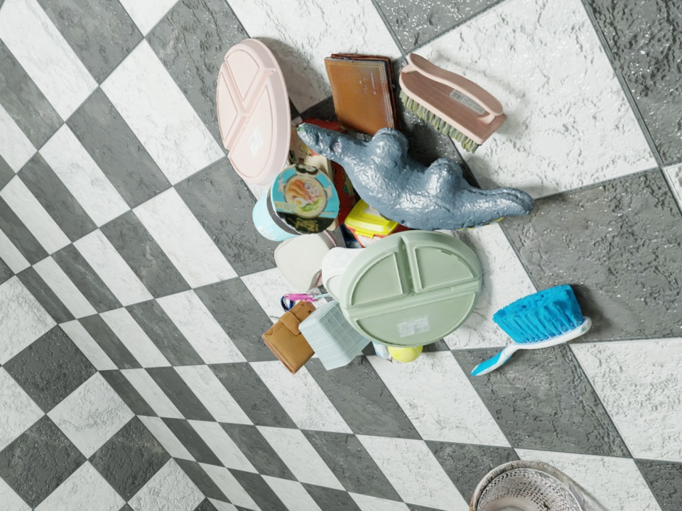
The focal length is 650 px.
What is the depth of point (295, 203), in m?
0.96
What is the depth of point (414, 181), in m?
0.88
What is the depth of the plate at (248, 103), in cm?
102.5
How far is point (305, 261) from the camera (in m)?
1.20
